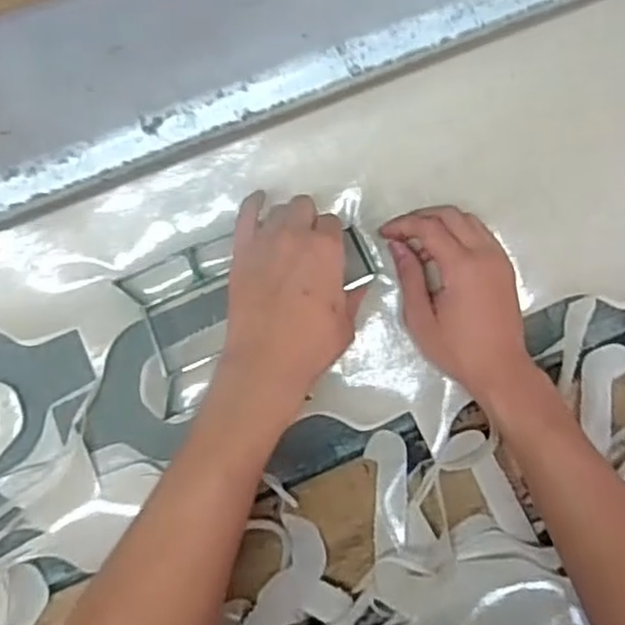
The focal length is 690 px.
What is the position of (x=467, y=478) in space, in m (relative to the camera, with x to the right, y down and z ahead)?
(0.116, 0.114, 0.570)

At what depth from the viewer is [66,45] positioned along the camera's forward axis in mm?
524

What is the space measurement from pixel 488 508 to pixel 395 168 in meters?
0.26

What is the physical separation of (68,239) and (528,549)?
41.0cm

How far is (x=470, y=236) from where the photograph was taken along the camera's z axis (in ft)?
1.67

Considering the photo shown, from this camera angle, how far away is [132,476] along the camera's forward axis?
544mm

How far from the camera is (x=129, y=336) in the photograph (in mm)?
539

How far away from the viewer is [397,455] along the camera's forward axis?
556mm

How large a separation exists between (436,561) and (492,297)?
19.6cm

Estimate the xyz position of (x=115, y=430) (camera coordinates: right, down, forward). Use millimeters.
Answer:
(-147, 78, 543)

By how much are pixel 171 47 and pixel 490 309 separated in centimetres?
32.8

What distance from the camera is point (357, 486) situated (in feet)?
1.85

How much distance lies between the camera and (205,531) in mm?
400

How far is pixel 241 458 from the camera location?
16.32 inches

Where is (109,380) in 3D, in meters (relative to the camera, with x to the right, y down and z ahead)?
(-0.154, 0.042, 0.541)

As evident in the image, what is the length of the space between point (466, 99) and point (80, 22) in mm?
325

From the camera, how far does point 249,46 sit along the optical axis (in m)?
0.54
